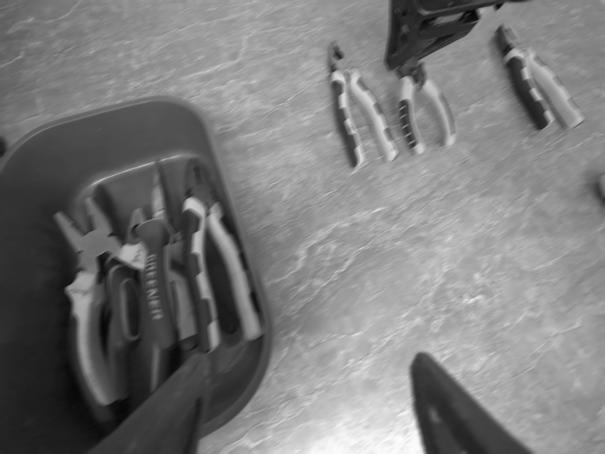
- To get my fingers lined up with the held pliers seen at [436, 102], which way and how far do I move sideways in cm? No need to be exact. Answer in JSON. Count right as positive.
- {"right_cm": 15}
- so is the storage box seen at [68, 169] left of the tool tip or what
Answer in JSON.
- {"answer": true}
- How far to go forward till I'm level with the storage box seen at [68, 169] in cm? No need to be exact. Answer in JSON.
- {"answer_cm": 17}
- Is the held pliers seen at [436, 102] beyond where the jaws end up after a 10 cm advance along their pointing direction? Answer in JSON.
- {"answer": true}
